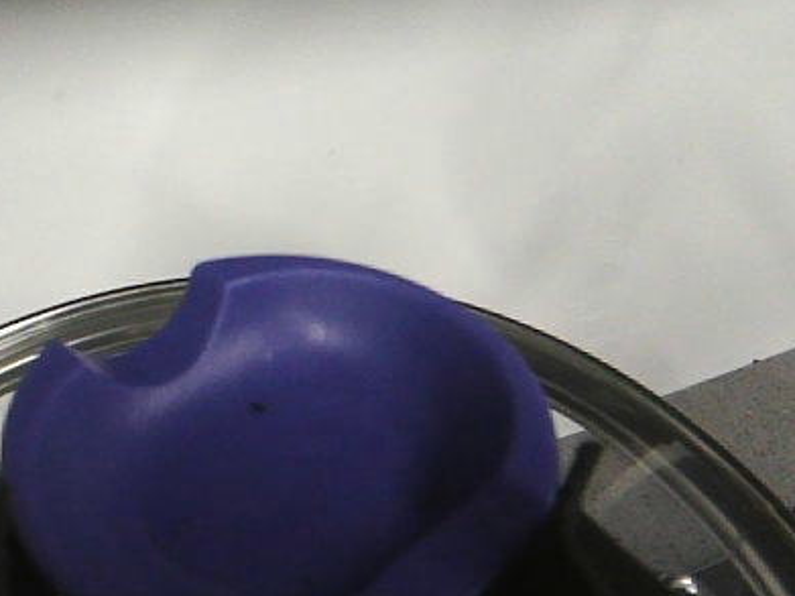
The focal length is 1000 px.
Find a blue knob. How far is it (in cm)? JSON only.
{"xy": [299, 481], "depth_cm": 11.4}
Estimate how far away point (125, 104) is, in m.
0.330
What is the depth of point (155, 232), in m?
0.358
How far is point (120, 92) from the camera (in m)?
0.328
